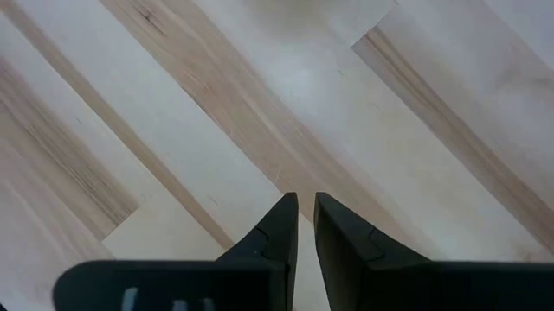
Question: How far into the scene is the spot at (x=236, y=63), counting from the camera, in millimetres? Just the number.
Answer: 161

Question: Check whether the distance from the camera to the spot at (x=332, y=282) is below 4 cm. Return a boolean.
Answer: false

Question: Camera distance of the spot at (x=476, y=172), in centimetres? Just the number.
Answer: 16.6

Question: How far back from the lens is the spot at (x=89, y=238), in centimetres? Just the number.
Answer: 14.6

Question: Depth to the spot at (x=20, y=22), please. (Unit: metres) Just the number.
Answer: 0.154

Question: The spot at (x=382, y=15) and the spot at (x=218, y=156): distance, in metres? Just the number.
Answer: 0.131

